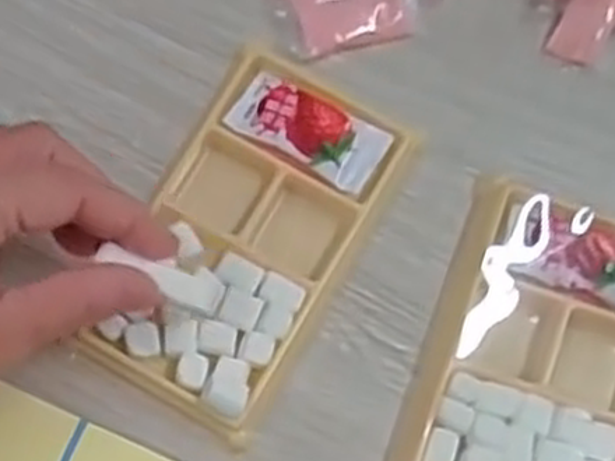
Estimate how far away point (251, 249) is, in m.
0.372
